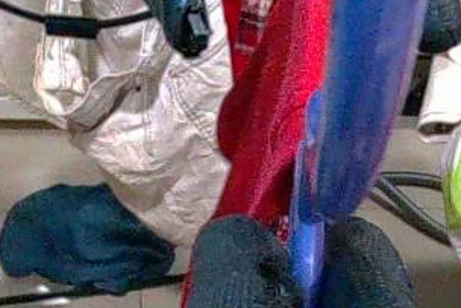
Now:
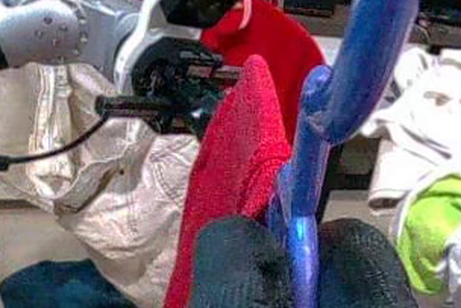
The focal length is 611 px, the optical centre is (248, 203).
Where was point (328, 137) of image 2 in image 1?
on the gripper
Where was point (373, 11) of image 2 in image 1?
on the gripper
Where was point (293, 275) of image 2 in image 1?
on the gripper
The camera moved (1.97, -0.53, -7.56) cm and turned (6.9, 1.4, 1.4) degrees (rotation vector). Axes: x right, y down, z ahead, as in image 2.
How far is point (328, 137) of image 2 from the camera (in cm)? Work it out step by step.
Match in image 1: it moves with the camera, so can't triangulate
Depth by eye: about 6.6 cm
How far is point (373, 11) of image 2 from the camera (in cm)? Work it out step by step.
Match in image 1: it moves with the camera, so can't triangulate
Depth by eye: about 5.7 cm
